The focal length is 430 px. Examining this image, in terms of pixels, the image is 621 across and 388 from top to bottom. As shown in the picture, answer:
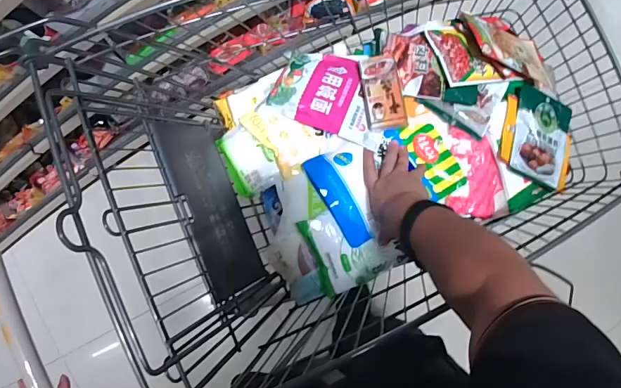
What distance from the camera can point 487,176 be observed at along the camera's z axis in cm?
67.5

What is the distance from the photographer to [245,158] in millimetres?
718

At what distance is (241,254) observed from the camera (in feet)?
2.015

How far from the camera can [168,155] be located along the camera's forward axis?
55.1 cm

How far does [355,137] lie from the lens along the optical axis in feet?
2.181

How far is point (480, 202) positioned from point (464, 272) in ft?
1.194

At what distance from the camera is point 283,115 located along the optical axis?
68.5 centimetres

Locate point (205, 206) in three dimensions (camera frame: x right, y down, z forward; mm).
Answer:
(-142, 16, 578)

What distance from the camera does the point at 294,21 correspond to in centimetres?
112.7

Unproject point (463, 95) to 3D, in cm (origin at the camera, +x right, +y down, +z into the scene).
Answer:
(24.7, -16.7, 65.7)

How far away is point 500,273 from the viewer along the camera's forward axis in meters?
0.310

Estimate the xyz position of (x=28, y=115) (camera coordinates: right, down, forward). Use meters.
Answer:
(-0.669, -0.226, 0.881)

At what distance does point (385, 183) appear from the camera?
0.602 m
